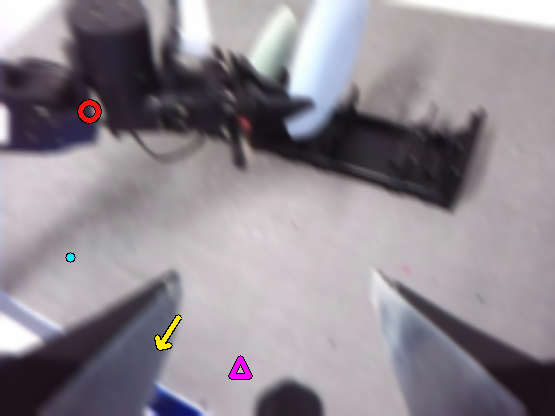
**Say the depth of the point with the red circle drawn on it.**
The camera is 35.7 cm from the point with the red circle drawn on it.

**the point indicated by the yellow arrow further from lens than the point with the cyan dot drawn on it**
No.

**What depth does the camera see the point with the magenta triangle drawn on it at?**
It's roughly 46.4 cm from the lens.

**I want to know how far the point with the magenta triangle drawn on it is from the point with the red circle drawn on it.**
Looks like 32.3 cm.

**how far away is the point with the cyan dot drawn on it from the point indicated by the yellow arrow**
My estimate is 53.1 cm.

